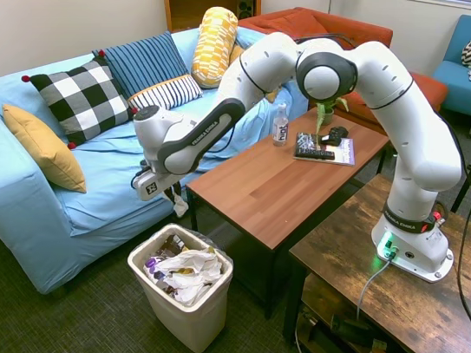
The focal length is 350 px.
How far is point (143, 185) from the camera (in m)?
0.948
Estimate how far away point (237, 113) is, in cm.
77.7
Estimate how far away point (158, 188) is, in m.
0.991
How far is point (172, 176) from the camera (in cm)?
101.1
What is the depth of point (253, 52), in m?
0.755
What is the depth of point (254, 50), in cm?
75.6
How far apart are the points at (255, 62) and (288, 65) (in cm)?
7.2
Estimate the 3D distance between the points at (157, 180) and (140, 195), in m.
0.061
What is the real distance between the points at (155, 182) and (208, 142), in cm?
26.7
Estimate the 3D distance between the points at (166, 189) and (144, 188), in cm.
8.2
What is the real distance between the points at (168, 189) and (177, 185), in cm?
3.1
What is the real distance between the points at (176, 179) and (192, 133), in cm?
28.1
